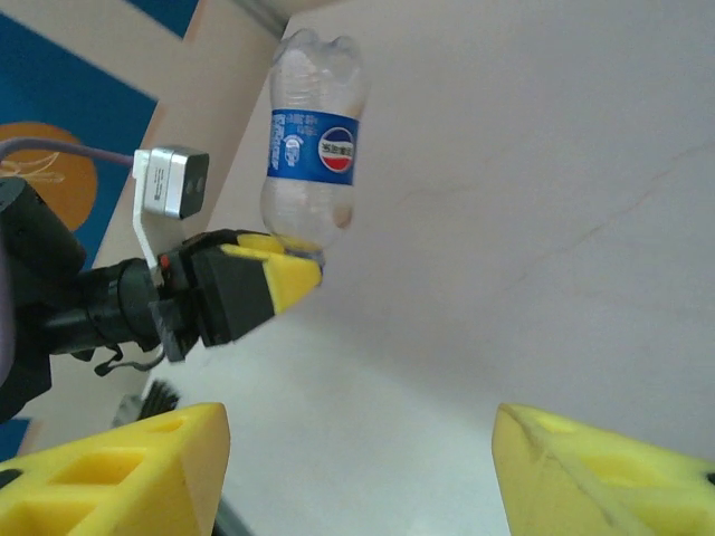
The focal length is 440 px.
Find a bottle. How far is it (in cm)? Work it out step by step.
Pixel: (318, 80)
Opposite edges: (297, 255), (324, 41)
Apparent size = sqrt((324 - 297)**2 + (255 - 41)**2) = 216 px
Physical size ~ 13.0 cm
Distance from the camera = focal length * physical size / apparent size = 440 * 13.0 / 216 = 26.5 cm
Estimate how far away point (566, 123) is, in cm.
37.4
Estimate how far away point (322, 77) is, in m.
0.253
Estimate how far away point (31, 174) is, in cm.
60.4
